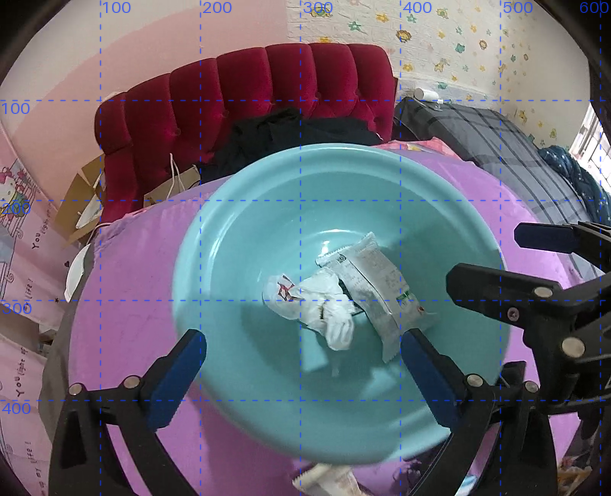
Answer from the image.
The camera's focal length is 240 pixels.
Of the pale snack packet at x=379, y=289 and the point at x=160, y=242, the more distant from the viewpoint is the point at x=160, y=242.
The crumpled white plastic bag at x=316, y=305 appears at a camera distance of nineteen centimetres.
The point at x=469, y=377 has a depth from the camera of six centimetres.
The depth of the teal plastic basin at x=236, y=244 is twenty-one centimetres.
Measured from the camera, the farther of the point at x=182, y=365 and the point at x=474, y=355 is the point at x=474, y=355.
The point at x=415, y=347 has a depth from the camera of nine centimetres.
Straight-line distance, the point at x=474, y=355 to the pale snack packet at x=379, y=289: ten centimetres.
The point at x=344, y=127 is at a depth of seventy-five centimetres.
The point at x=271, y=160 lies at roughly twenty-one centimetres from the camera.
